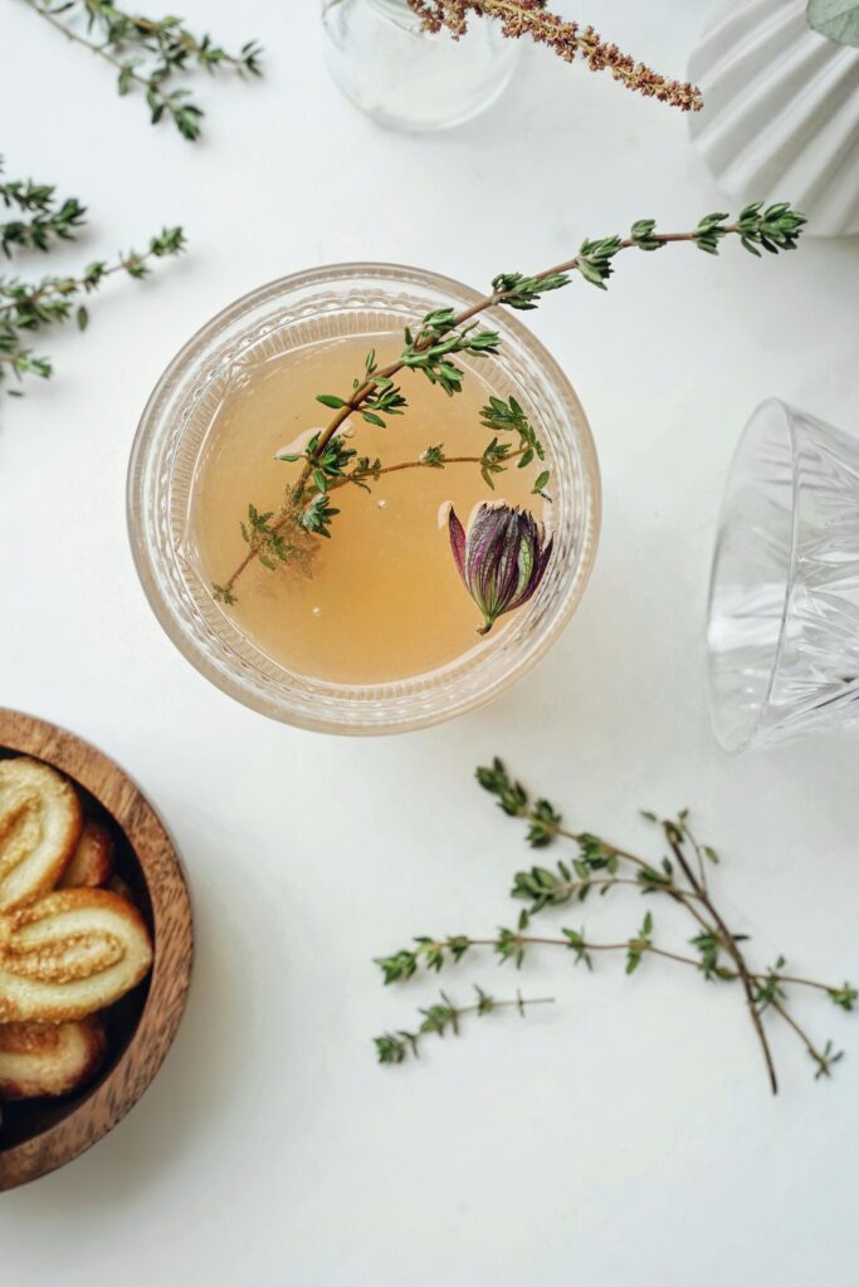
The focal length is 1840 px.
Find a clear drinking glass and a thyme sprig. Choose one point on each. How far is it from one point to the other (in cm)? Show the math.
Clear drinking glass: at (185, 445), depth: about 38.9 cm
Thyme sprig: at (476, 339), depth: about 34.0 cm
Difference in the image plane: about 6.2 cm
Depth difference = 38.9 - 34.0 = 4.9 cm
Straight-line distance = sqrt(difference in the image plane^2 + depth difference^2) = sqrt(6.2^2 + 4.9^2) = 7.9 cm
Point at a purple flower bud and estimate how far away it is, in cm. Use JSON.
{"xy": [498, 557], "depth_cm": 36.5}
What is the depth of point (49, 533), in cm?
42.1
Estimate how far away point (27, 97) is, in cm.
42.2
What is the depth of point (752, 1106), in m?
0.42
